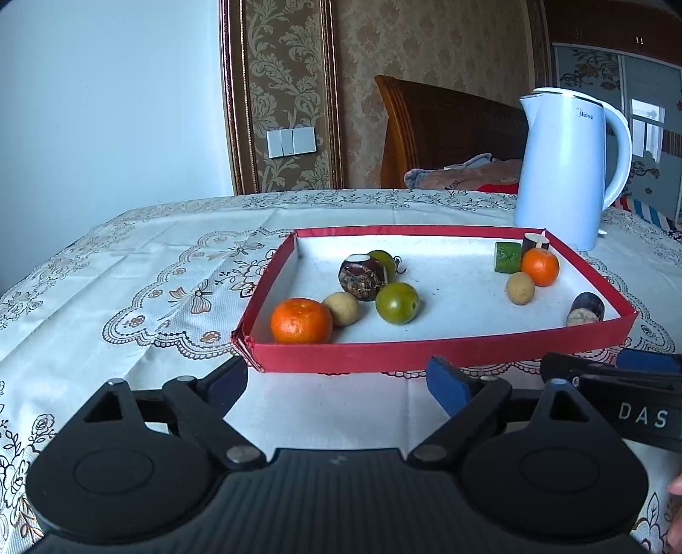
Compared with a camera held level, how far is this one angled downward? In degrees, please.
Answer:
29
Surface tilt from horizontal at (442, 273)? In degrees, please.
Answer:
2
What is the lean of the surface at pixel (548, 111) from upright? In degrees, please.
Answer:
0
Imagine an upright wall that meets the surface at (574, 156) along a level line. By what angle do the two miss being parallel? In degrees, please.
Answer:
6
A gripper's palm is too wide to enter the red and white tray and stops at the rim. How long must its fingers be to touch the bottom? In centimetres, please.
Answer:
3
